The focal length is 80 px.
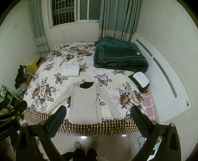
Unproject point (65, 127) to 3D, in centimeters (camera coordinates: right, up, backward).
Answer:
(-17.4, -23.0, -32.7)

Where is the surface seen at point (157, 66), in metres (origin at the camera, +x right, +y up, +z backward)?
(0.468, 0.135, -0.472)

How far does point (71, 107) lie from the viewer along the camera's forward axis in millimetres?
395

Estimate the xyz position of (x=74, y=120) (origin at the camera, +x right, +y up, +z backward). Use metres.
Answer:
(-0.130, -0.193, -0.355)

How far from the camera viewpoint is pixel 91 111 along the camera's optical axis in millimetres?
395

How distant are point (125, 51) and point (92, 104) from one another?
1.611 ft

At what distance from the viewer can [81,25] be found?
120.8 centimetres

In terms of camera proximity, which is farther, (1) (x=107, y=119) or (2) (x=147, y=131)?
(1) (x=107, y=119)

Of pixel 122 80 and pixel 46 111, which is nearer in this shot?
pixel 46 111

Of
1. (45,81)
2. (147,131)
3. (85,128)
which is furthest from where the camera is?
(45,81)

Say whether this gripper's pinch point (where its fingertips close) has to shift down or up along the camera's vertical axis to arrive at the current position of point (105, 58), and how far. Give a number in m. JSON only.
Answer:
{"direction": "up", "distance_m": 0.215}

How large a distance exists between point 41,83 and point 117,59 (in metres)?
0.621

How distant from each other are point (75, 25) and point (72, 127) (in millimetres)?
1710

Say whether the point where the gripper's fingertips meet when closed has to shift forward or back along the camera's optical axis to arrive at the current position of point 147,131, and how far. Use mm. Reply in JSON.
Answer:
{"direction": "back", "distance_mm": 67}

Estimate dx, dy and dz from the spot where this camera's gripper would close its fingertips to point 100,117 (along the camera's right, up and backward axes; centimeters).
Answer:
(0.9, -14.6, -24.8)

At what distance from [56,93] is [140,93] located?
59.0 centimetres

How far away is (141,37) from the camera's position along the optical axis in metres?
0.644

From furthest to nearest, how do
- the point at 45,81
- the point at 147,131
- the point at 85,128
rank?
the point at 45,81 → the point at 85,128 → the point at 147,131

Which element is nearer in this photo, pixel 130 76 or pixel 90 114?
pixel 90 114

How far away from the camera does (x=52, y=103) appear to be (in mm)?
396

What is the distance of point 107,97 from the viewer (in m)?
0.458

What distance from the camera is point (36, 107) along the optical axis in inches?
14.11

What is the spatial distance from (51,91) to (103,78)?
1.249 feet

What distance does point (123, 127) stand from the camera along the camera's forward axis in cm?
35.0

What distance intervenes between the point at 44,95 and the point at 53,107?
0.421ft

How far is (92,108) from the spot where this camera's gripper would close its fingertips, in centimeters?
29.7

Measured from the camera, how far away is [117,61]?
55.4 cm
